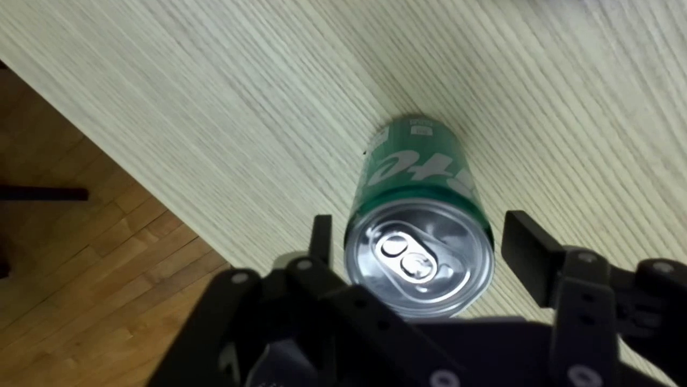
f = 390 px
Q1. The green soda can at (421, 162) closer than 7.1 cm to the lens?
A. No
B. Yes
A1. A. No

